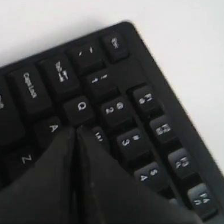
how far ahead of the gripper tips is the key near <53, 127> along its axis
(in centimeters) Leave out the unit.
3.3
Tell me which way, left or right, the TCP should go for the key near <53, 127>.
left
